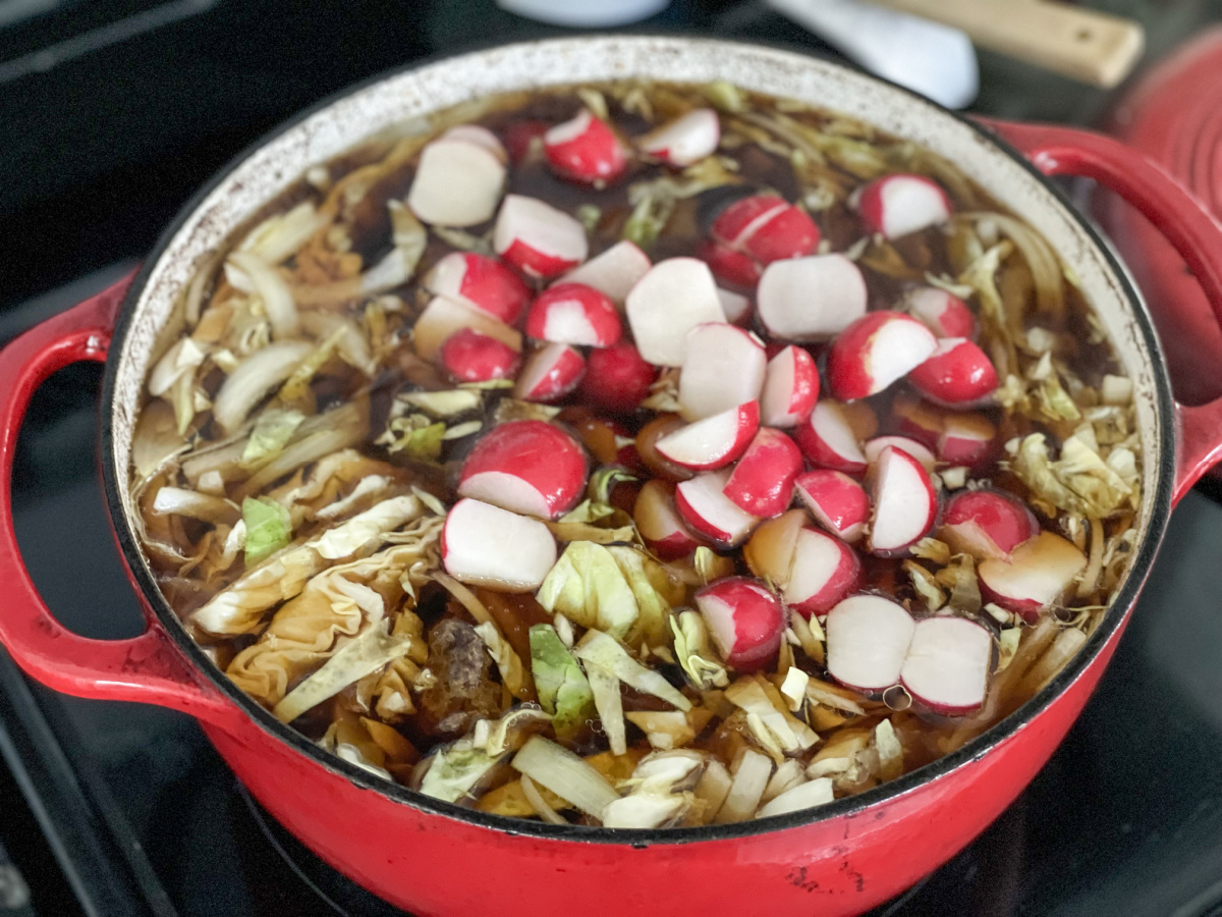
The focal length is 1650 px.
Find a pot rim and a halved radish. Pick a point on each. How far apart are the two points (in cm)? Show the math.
Pot rim: at (709, 830), depth ≈ 34.9 cm
Halved radish: at (525, 470), depth ≈ 42.2 cm
Gap in the image plane ≈ 8.7 cm
Depth gap = 42.2 - 34.9 = 7.3 cm
Straight-line distance = √(gap in the image plane² + depth gap²) = √(8.7² + 7.3²) = 11.4 cm
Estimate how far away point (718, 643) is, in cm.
40.7
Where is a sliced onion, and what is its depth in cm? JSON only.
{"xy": [564, 775], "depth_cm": 38.4}
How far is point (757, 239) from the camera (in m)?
0.49
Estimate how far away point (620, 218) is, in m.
0.51
